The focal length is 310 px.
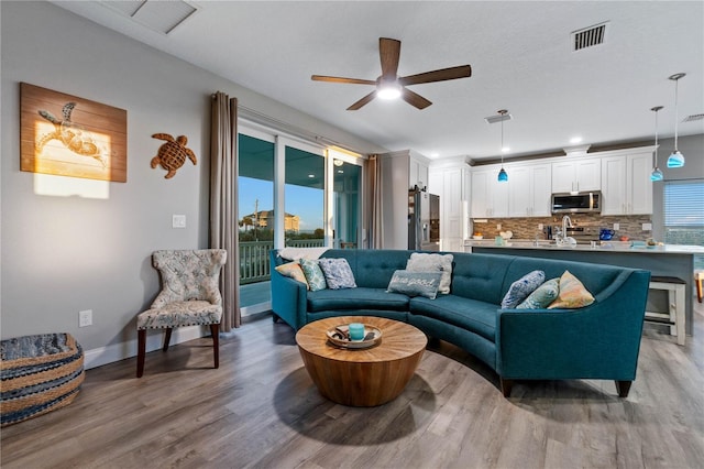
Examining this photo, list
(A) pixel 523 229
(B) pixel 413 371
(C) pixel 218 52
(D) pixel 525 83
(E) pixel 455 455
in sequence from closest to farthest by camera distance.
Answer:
(E) pixel 455 455
(B) pixel 413 371
(C) pixel 218 52
(D) pixel 525 83
(A) pixel 523 229

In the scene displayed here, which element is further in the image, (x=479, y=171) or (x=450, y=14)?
(x=479, y=171)

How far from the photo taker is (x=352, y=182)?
589 cm

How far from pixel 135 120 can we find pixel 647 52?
4.78m

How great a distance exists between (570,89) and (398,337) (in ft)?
12.0

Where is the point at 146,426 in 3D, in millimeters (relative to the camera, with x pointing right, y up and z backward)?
(-1182, -1106, -1783)

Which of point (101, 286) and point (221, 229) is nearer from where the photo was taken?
point (101, 286)

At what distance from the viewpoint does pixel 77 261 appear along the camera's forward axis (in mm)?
2504

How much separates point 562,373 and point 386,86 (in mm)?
2552

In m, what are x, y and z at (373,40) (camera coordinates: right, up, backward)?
(0.19, 1.74, -2.77)

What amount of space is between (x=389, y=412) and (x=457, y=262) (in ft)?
6.37

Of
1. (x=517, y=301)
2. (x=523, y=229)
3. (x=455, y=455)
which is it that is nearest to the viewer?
(x=455, y=455)

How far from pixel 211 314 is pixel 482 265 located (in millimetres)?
2595

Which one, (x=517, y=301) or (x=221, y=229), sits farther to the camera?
(x=221, y=229)

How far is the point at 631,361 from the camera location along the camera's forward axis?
2039 mm

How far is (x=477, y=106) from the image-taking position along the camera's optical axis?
4.19 meters

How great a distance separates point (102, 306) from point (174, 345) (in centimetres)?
74

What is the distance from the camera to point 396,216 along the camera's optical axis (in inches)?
228

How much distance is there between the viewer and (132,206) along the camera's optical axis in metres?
2.81

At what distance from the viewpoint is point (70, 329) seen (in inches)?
97.3

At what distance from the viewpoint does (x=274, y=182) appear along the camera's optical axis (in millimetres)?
4246

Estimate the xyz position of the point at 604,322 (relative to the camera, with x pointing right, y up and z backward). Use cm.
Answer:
(164, -57, -201)

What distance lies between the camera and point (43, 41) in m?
2.34
